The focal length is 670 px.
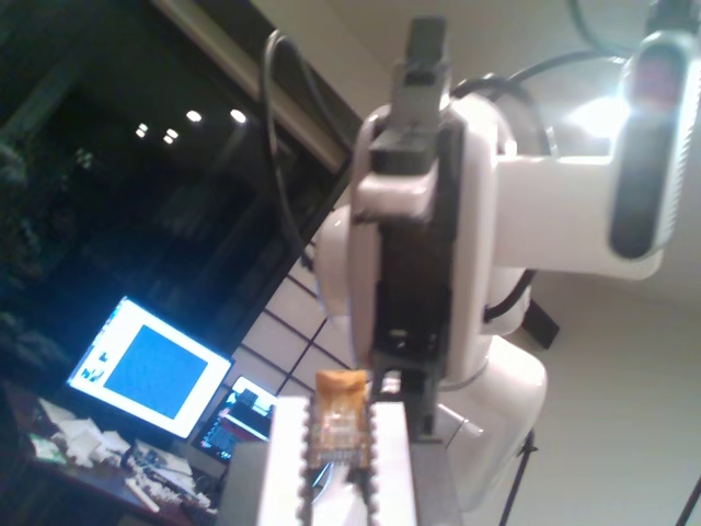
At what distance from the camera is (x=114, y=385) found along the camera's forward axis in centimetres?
213.5

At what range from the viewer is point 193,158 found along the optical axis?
293.9 cm

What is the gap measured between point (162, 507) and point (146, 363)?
0.515 meters

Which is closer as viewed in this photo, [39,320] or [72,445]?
[72,445]

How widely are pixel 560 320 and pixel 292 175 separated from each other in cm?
164.8

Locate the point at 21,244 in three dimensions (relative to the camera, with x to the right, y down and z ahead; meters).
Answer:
(-1.280, -0.090, 2.610)

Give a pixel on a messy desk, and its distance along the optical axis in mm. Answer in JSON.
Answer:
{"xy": [77, 449], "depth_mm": 1819}

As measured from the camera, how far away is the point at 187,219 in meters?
2.949

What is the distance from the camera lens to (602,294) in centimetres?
358.3

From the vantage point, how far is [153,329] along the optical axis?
2188 mm

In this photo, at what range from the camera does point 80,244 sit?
273.0cm

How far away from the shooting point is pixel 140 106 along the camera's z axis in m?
2.820

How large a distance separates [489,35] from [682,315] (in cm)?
170.3

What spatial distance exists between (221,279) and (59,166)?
2.666 feet

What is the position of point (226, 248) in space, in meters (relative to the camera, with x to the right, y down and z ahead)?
(-0.570, -0.090, 3.032)

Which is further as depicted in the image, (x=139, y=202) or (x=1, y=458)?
(x=139, y=202)

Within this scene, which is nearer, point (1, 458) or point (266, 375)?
point (1, 458)

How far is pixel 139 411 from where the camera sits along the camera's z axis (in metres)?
2.179
